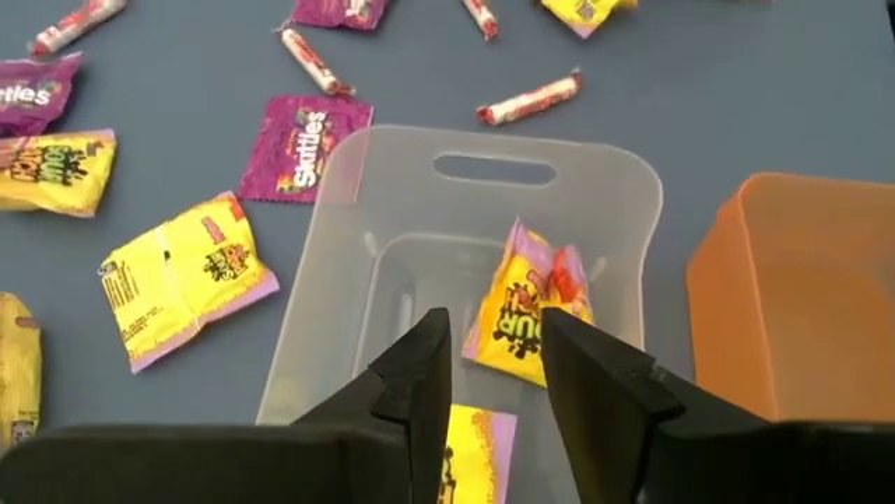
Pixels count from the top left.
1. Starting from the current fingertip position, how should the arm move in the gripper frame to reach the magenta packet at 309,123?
4.1 in left, 1.4 in up, 8.3 in forward.
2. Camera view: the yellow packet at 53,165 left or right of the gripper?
Left.
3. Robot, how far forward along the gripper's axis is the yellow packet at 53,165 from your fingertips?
6.5 in.
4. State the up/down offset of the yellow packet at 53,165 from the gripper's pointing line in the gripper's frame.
0.6 in up.
